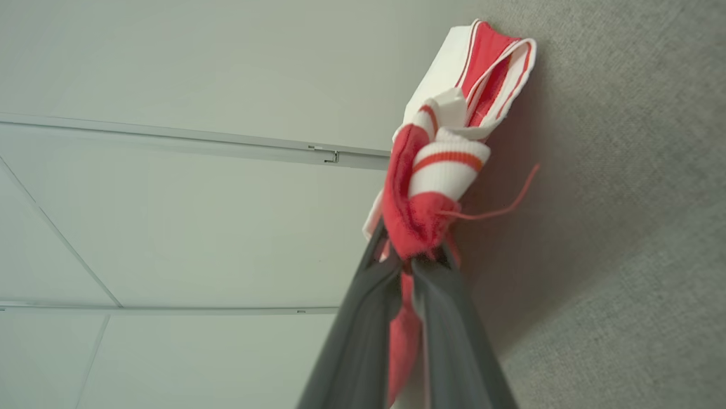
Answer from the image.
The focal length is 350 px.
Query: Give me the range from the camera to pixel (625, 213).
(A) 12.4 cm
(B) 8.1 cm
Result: A
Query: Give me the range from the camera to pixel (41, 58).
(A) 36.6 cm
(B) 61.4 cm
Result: B
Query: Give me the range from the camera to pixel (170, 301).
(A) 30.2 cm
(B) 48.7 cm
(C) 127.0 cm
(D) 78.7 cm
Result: C
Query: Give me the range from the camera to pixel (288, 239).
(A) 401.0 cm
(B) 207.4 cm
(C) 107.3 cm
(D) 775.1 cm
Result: C
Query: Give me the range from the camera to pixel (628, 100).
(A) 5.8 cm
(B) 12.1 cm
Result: B
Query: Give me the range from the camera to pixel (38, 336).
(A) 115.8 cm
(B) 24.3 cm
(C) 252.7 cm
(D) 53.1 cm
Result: A
